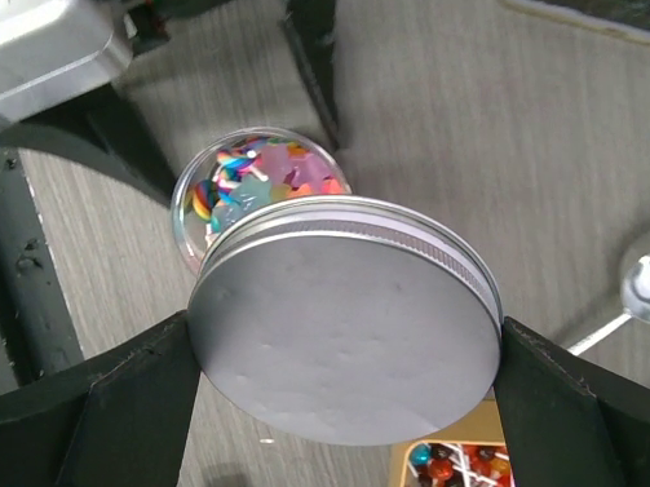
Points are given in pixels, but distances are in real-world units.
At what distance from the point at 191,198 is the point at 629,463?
22.6 centimetres

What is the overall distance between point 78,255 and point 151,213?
5.0 centimetres

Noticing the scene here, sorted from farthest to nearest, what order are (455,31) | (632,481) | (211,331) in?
(455,31) → (211,331) → (632,481)

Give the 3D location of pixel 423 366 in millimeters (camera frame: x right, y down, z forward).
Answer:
(25, 32, 128)

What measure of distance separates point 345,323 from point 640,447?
71 millimetres

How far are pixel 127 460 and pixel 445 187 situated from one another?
23.0cm

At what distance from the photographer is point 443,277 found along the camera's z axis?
0.113 metres

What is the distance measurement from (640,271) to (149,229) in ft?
0.899

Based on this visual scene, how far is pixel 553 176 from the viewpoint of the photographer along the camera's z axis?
0.287 m

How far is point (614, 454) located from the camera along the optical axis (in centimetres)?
7.3

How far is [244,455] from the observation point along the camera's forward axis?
1.053ft

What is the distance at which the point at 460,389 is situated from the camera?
0.130 metres

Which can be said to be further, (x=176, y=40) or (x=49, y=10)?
(x=176, y=40)

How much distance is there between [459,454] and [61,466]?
272 millimetres

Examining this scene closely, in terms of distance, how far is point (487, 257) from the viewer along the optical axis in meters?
0.295

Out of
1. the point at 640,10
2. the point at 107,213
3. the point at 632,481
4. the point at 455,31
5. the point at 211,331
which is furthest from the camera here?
the point at 107,213

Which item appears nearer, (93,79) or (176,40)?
(93,79)

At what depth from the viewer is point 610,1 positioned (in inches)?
9.27

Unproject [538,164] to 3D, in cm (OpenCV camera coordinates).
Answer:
(12.3, -4.5, 28.6)

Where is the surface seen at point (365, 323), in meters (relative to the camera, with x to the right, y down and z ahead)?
(0.010, 0.020, 0.124)

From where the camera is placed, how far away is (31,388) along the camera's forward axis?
0.295ft

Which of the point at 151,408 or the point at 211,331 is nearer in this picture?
the point at 151,408

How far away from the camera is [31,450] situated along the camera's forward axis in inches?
2.87
